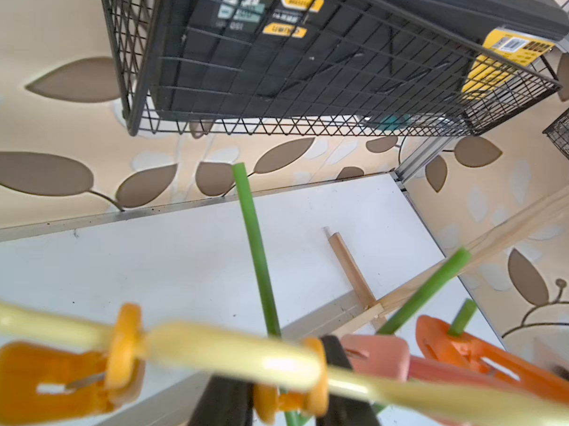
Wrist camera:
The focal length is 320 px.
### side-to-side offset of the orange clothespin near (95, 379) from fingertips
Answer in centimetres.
left by 5.4

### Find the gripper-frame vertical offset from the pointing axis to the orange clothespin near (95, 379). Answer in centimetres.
down by 0.1

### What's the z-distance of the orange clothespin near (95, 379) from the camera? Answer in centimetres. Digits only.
8.9

